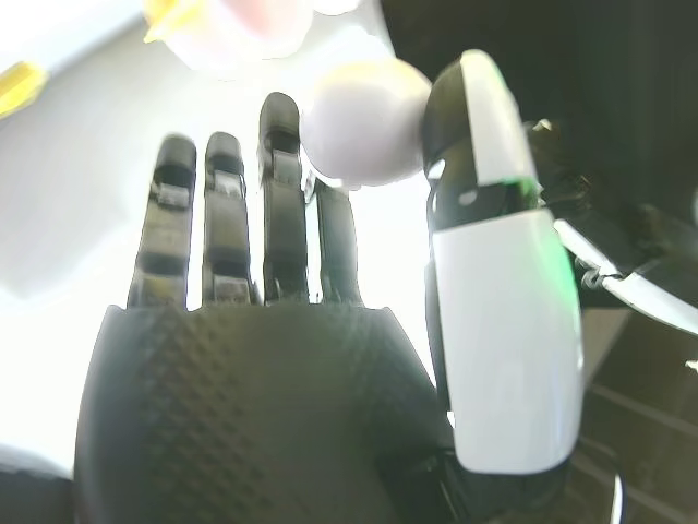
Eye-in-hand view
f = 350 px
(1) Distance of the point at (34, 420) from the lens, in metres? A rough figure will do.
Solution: roughly 0.31 metres
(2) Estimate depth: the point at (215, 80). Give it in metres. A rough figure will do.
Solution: roughly 0.32 metres
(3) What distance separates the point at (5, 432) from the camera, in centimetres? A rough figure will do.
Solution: roughly 30 centimetres
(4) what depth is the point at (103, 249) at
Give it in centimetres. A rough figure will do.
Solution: roughly 31 centimetres
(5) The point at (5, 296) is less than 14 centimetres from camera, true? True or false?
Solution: false
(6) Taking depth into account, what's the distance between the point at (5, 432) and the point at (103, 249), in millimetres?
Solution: roughly 198 millimetres
